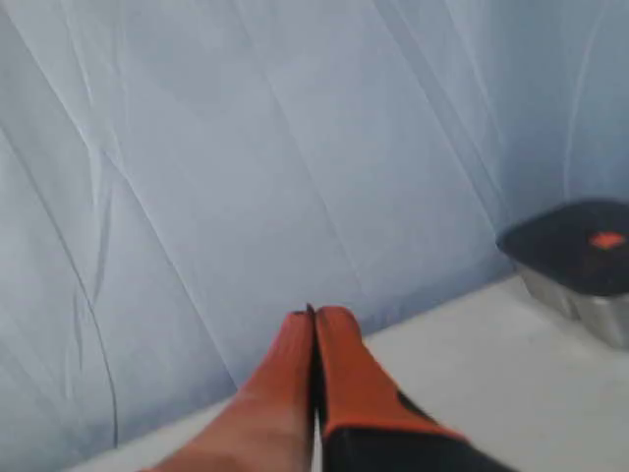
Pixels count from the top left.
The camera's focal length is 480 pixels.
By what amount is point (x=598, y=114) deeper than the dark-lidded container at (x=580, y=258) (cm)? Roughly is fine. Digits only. 18
